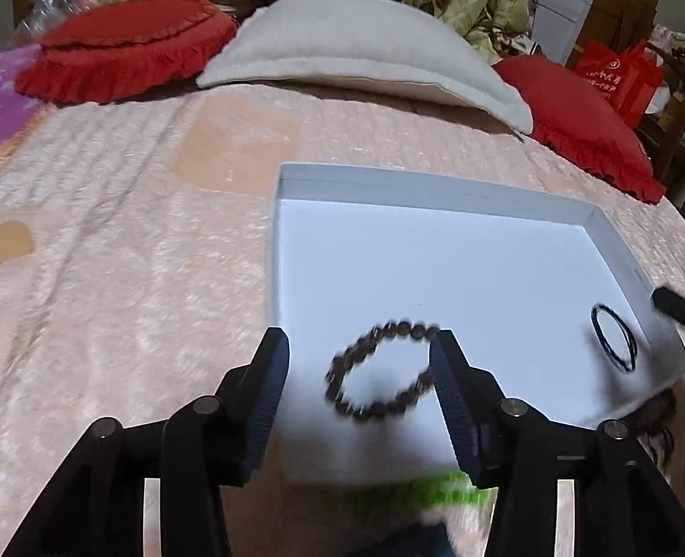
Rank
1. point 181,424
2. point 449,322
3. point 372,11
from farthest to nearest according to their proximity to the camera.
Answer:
point 372,11
point 449,322
point 181,424

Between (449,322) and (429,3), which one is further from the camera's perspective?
(429,3)

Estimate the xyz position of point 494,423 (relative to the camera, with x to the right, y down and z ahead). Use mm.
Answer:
(36, 35, 75)

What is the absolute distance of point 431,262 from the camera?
25.5cm

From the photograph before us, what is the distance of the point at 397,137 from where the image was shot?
36.5 cm

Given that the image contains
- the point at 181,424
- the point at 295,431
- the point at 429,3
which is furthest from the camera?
the point at 429,3

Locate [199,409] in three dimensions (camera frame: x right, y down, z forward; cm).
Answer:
(-3.4, 3.2, 7.7)

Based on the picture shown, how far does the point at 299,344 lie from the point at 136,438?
13.0 centimetres

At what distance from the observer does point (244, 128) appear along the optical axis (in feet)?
1.040

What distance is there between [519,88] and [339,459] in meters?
0.600

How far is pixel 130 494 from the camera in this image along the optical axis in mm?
59

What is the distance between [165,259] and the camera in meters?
0.213

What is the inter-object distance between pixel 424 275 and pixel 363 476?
5.57 inches

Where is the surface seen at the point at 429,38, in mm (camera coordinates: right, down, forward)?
(111, -307, 376)

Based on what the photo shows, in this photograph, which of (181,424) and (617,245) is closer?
(181,424)

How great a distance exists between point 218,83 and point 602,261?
46.8 cm

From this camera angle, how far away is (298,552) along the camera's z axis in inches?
5.10

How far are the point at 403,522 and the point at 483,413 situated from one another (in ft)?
0.363

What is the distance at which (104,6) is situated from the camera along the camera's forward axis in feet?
1.093

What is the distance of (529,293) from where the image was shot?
0.255 meters

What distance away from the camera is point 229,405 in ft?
0.268

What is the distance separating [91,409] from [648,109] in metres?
1.505

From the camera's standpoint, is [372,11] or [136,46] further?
[372,11]
